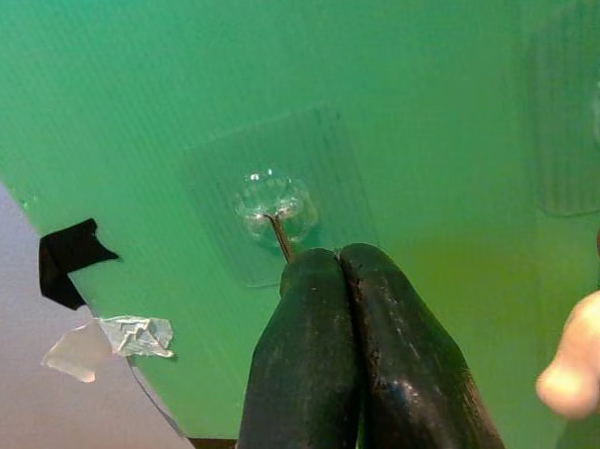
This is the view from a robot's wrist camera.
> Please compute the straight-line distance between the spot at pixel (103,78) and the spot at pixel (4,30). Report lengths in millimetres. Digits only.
30
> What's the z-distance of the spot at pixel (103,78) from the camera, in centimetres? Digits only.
12
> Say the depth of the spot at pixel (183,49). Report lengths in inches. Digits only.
4
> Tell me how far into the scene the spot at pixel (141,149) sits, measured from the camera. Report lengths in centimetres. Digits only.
13
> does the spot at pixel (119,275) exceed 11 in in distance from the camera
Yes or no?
no
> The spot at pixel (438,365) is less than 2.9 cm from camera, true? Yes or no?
no
